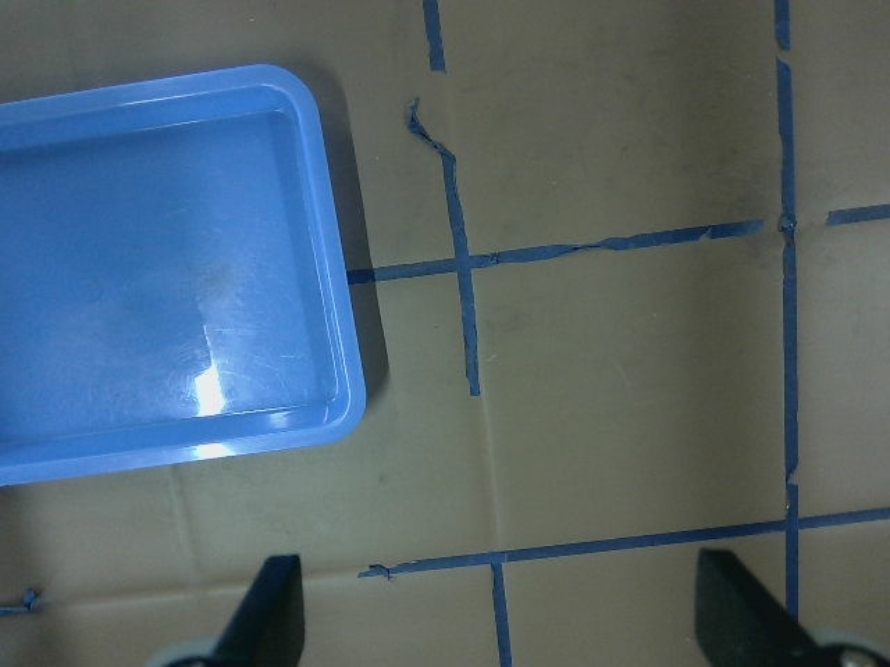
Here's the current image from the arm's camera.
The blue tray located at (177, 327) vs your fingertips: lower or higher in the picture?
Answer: Higher
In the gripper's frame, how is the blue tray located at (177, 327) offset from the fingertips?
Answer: 21.7 cm to the left; 3.0 cm up; 32.3 cm forward
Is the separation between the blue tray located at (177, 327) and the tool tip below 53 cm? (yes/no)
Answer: Yes
